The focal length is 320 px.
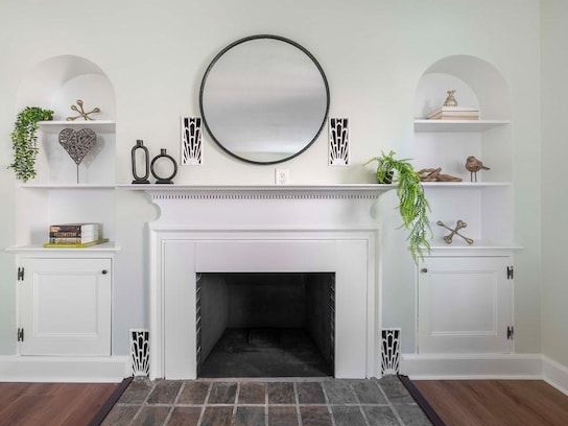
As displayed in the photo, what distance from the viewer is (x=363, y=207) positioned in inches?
82.4

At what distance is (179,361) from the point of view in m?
2.04

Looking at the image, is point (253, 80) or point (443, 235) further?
point (443, 235)

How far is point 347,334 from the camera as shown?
210 cm

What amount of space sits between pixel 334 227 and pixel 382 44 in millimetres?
1256

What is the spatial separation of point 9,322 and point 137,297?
2.81ft

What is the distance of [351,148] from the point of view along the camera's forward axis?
7.04 ft

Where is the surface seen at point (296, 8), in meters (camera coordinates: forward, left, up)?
(2.10, -0.08, 1.35)

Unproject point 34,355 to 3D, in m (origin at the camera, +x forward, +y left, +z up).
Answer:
(2.04, 1.65, -0.94)

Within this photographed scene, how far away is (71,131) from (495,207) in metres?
3.01

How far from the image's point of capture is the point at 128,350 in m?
2.08

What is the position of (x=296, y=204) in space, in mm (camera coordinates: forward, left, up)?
(2065, -74, 58)

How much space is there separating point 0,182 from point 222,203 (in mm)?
1497

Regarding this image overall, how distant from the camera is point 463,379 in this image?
2.18 meters

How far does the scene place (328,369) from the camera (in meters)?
2.17

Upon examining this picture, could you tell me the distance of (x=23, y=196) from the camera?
6.85 ft

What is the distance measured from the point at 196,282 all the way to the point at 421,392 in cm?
156

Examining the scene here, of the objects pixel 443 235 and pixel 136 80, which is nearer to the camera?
pixel 136 80

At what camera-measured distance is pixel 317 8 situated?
211 centimetres

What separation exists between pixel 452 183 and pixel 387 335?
1.09 meters
